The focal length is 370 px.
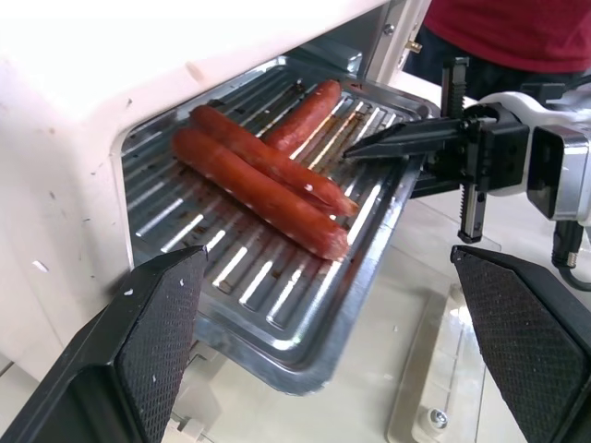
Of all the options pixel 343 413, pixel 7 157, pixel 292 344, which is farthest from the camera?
pixel 343 413

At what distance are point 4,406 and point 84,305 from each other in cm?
14.8

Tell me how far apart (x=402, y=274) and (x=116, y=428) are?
10.33 inches

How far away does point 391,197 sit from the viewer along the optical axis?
0.645 ft

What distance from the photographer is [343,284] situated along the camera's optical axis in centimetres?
16.3

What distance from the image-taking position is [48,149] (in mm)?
63

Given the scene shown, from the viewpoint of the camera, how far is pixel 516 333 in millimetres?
73

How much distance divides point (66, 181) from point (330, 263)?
124 millimetres

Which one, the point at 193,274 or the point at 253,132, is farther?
the point at 253,132

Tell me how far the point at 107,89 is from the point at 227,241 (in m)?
0.113

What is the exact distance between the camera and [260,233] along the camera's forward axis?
179 millimetres

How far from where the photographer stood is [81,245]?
2.96 inches

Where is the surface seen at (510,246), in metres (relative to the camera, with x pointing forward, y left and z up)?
(0.349, -0.207, -0.023)

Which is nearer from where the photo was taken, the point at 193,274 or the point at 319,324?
the point at 193,274

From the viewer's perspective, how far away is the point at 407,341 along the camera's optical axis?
0.829ft

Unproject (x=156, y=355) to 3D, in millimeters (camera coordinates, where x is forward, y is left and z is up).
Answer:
(69, 27, -25)

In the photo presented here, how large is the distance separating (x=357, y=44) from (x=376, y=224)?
16.5 centimetres

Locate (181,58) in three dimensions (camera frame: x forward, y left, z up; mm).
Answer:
(76, 24, 35)

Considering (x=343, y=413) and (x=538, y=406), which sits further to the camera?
(x=343, y=413)

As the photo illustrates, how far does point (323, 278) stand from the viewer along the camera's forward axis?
167mm

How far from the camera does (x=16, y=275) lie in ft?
0.293

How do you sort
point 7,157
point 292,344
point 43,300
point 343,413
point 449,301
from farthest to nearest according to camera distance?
point 449,301
point 343,413
point 292,344
point 43,300
point 7,157
